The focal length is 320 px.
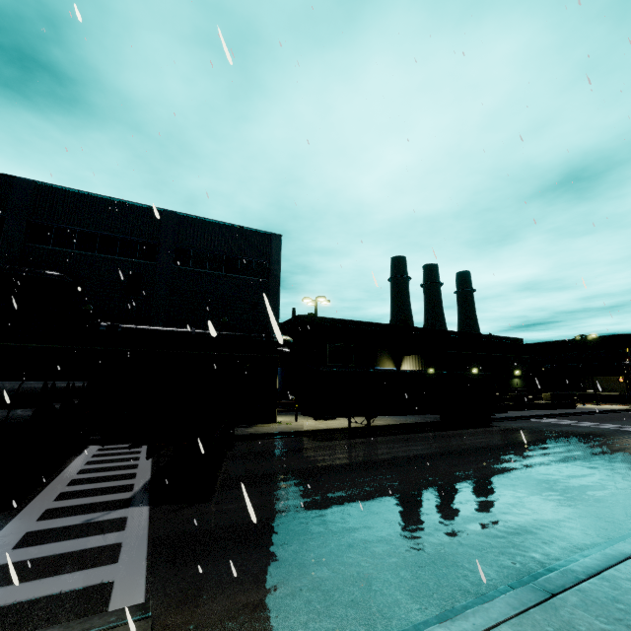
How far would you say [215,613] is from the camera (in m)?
4.40

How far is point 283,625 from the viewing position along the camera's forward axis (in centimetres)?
419

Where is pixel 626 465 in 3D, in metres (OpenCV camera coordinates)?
(12.34, 5.96, 12.52)

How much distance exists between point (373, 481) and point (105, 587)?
7591 mm

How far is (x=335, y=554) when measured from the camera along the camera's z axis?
5934 millimetres

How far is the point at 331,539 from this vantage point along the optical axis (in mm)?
6496

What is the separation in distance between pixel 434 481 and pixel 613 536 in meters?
4.49

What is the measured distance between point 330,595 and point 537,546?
4442 millimetres

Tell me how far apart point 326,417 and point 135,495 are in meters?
10.5

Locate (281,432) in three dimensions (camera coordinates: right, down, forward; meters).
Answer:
(-2.03, 6.99, 18.88)

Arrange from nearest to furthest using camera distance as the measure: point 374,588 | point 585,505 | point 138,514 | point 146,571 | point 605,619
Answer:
point 605,619 → point 374,588 → point 146,571 → point 138,514 → point 585,505

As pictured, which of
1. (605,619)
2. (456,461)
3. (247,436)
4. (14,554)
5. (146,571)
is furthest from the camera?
(247,436)

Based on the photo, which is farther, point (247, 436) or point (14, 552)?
point (247, 436)

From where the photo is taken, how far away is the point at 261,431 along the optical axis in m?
19.3

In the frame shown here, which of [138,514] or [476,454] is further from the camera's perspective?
[476,454]

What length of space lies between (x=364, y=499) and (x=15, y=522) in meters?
8.40

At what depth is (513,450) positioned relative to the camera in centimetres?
1542

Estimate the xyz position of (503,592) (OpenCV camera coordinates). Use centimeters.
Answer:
(284, 418, 477)

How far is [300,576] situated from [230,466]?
762 centimetres

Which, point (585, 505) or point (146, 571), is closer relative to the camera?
point (146, 571)

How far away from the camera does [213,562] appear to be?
5656mm

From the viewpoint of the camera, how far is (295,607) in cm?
452

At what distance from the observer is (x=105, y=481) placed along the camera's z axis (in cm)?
1023
